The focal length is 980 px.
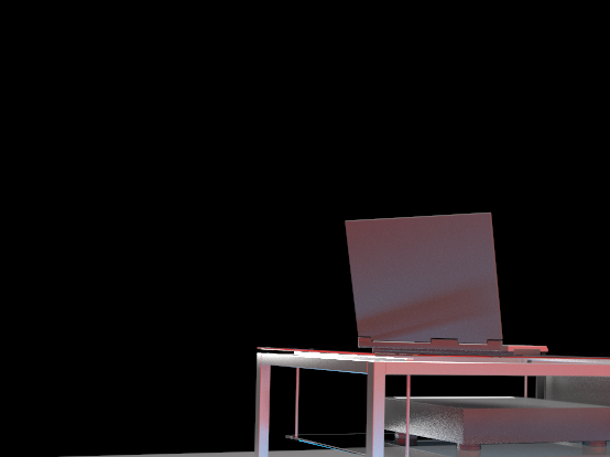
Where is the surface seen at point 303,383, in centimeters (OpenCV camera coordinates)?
(-1, 64, 399)

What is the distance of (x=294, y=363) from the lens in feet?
6.99

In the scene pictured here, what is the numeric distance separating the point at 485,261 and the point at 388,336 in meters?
0.29

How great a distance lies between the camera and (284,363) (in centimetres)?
218

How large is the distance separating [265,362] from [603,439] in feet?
2.62

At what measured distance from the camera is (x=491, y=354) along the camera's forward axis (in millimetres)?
2087

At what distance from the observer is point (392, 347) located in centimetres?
214

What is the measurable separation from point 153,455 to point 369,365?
6.68 feet

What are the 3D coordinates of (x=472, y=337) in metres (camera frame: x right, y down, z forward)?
(0.35, 0.23, 2.04)

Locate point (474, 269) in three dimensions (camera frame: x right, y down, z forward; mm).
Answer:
(345, 85, 2014)

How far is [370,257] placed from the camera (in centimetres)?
214

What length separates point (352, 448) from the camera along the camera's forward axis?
2.08 m

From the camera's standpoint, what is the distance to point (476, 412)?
2107 mm

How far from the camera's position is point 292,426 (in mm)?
3952

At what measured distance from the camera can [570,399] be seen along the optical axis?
8.25 feet
